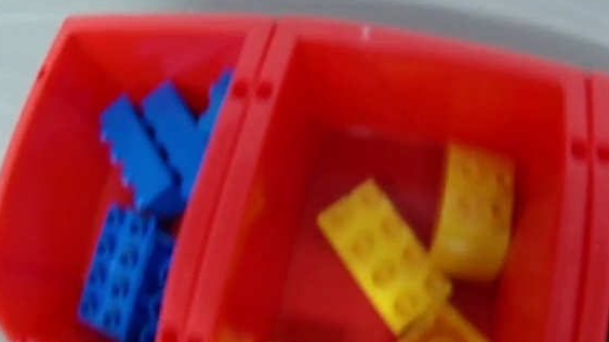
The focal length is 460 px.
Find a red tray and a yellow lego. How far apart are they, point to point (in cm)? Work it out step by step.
Red tray: pixel (57, 184), depth: about 18.8 cm
Yellow lego: pixel (363, 227), depth: about 20.5 cm
Difference across the image: about 15.6 cm
Depth difference = 20.5 - 18.8 = 1.7 cm
Straight-line distance = sqrt(difference across the image^2 + depth difference^2) = sqrt(15.6^2 + 1.7^2) = 15.7 cm
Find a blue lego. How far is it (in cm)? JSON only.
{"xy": [147, 173], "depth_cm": 19.8}
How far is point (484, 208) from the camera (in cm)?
19.0
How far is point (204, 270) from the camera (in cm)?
13.7
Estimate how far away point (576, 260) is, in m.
0.13
